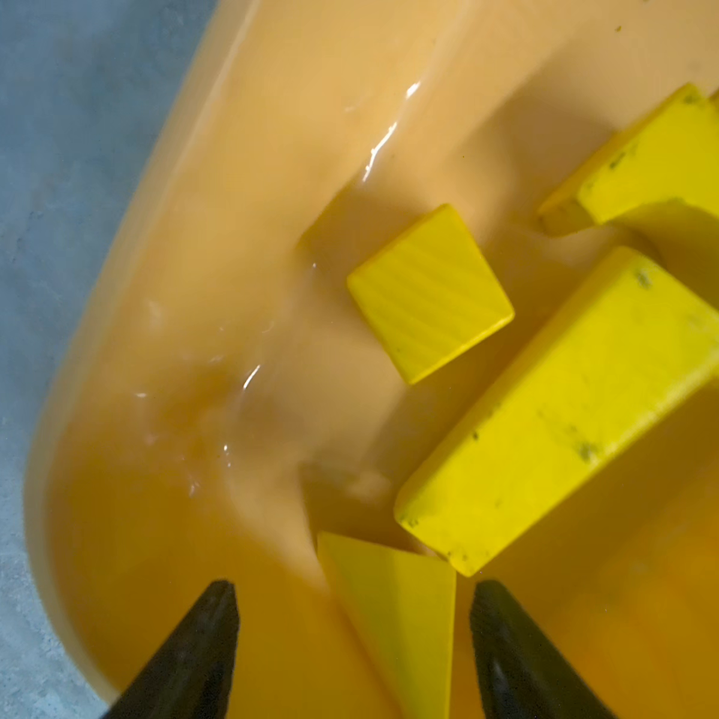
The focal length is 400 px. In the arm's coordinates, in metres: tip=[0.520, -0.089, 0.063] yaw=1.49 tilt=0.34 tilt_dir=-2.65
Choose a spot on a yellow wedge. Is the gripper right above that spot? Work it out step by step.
Yellow wedge: at (398, 629)
Going straight down, the gripper lands at: (378, 496)
Error right in the picture: about 0.010 m
Error up in the picture: about -0.023 m
Picture right, in the arm's axes = (cos(yaw), sin(yaw)) = (cos(1.49), sin(1.49)) = (0.081, 0.997)
Picture up, in the arm's axes = (-sin(yaw), cos(yaw)) = (-0.997, 0.081)
Move = error right * picture right + error up * picture up = 0.010 * (0.081, 0.997) + (-0.023) * (-0.997, 0.081) = (0.024, 0.008) m
Target = tip + move = (0.520, -0.089) + (0.024, 0.008) = (0.544, -0.081) m
Distance to move = sqrt(0.024^2 + 0.008^2) = 0.025 m
Lined up (within 0.02 m)? 0.025 >= 0.02, so no
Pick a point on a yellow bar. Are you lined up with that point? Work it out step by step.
Yellow bar: at (563, 404)
Going straight down, the gripper lands at: (378, 496)
Error right in the picture: about 0.049 m
Error up in the picture: about 0.038 m
Picture right, in the arm's axes = (cos(yaw), sin(yaw)) = (cos(1.49), sin(1.49)) = (0.081, 0.997)
Picture up, in the arm's axes = (-sin(yaw), cos(yaw)) = (-0.997, 0.081)
Move = error right * picture right + error up * picture up = 0.049 * (0.081, 0.997) + 0.038 * (-0.997, 0.081) = (-0.034, 0.052) m
Target = tip + move = (0.520, -0.089) + (-0.034, 0.052) = (0.486, -0.037) m
Distance to move = sqrt((-0.034)^2 + 0.052^2) = 0.062 m
Lined up (within 0.02 m)? 0.062 >= 0.02, so no
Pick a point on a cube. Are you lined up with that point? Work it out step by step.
Cube: at (429, 292)
Going straight down, the gripper lands at: (378, 496)
Error right in the picture: about 0.016 m
Error up in the picture: about 0.064 m
Picture right, in the arm's axes = (cos(yaw), sin(yaw)) = (cos(1.49), sin(1.49)) = (0.081, 0.997)
Picture up, in the arm's axes = (-sin(yaw), cos(yaw)) = (-0.997, 0.081)
Move = error right * picture right + error up * picture up = 0.016 * (0.081, 0.997) + 0.064 * (-0.997, 0.081) = (-0.063, 0.021) m
Target = tip + move = (0.520, -0.089) + (-0.063, 0.021) = (0.457, -0.068) m
Distance to move = sqrt((-0.063)^2 + 0.021^2) = 0.066 m
Lined up (within 0.02 m)? 0.066 >= 0.02, so no
